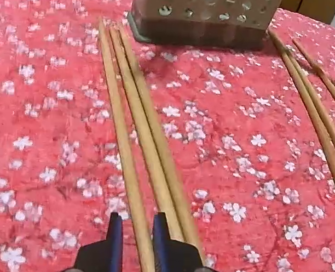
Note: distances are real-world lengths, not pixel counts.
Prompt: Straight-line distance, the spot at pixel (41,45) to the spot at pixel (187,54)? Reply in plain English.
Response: Straight-line distance, the spot at pixel (41,45) to the spot at pixel (187,54): 12.1 centimetres.

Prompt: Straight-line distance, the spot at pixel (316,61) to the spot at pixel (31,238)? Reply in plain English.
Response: Straight-line distance, the spot at pixel (316,61) to the spot at pixel (31,238): 32.5 centimetres.

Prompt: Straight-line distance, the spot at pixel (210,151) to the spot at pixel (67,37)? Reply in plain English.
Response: Straight-line distance, the spot at pixel (210,151) to the spot at pixel (67,37): 14.9 centimetres.

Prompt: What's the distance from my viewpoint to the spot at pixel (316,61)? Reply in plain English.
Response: The distance from the camera to the spot at pixel (316,61) is 29.0 centimetres.

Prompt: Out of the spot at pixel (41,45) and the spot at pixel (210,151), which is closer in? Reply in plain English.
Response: In the comparison between the spot at pixel (41,45) and the spot at pixel (210,151), the closer to the camera is the spot at pixel (210,151).

